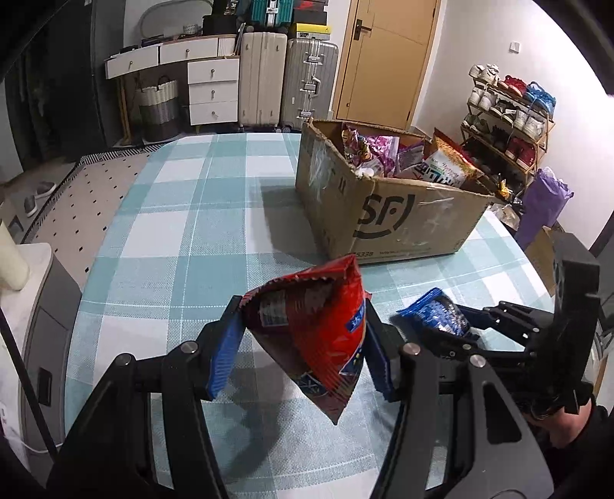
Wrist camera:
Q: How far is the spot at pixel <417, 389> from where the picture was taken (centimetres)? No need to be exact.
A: About 5 cm.
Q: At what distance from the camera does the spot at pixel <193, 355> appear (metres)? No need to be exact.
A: About 0.07 m.
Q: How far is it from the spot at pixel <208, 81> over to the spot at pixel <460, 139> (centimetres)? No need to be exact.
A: About 214 cm.
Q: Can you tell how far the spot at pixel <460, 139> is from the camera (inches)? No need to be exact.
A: About 66 in.
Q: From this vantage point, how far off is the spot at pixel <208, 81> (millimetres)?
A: About 1209 mm.
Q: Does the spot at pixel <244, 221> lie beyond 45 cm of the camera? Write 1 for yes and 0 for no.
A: 0
